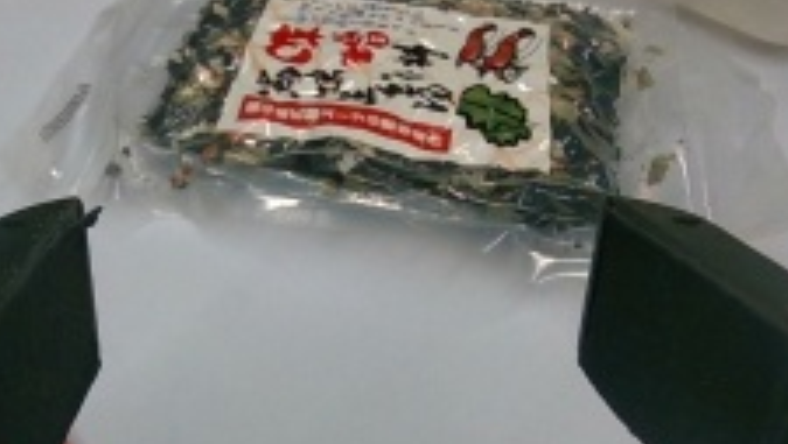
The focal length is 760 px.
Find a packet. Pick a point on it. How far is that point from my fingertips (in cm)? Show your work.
Where the fingertips would meet: at (327, 251), depth ~ 10.8 cm
Packet: at (295, 82), depth ~ 28.9 cm
Ahead = object depth - fingertip depth = 28.9 - 10.8 = 18.1 cm
Right of the fingertips ~ -0.4 cm
Down from the fingertips ~ -7.2 cm
Total distance = sqrt(ahead**2 + right**2 + down**2) = sqrt(18.1**2 + (-0.4)**2 + (-7.2)**2) = 19.5 cm
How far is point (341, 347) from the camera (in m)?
0.233
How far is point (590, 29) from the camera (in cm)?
32.4
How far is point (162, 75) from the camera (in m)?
0.294
